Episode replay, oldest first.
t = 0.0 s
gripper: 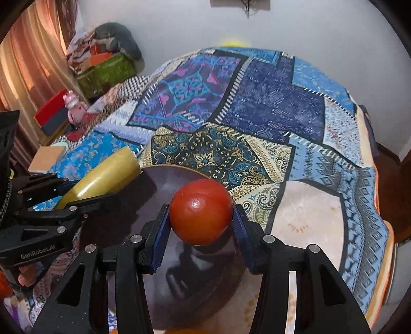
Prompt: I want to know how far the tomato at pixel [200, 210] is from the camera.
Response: 3.9 inches

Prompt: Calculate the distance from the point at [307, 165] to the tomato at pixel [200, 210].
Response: 8.1 inches

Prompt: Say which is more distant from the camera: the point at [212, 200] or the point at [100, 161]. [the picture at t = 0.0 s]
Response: The point at [100, 161]

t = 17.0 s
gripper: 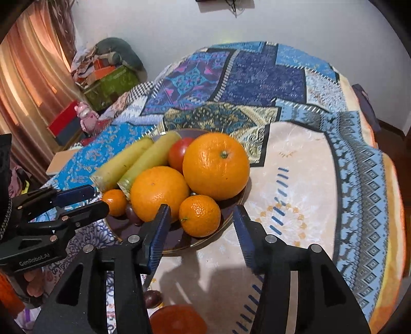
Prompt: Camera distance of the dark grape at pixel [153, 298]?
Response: 4.3 inches

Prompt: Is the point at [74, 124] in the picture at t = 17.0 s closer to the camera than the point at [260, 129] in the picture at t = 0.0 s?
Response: No

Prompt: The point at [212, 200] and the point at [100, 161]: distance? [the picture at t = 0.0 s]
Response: 10.2 inches

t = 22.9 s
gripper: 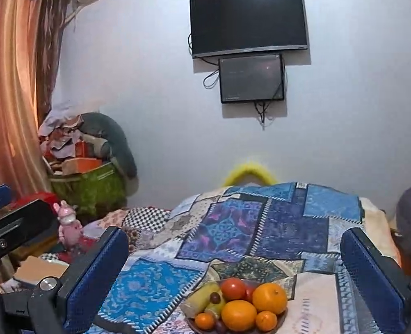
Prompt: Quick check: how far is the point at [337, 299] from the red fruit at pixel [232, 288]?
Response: 8.0 inches

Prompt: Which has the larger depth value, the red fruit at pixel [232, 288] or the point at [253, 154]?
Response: The point at [253, 154]

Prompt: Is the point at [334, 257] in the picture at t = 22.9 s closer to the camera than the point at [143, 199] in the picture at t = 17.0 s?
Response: No

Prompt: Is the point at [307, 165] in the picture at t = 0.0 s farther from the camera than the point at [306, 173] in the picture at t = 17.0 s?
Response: Yes

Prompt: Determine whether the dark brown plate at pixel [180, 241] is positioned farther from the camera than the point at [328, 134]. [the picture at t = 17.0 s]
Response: No

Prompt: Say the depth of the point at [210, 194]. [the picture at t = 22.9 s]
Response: 39.2 inches

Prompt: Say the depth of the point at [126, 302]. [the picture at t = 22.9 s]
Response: 18.9 inches

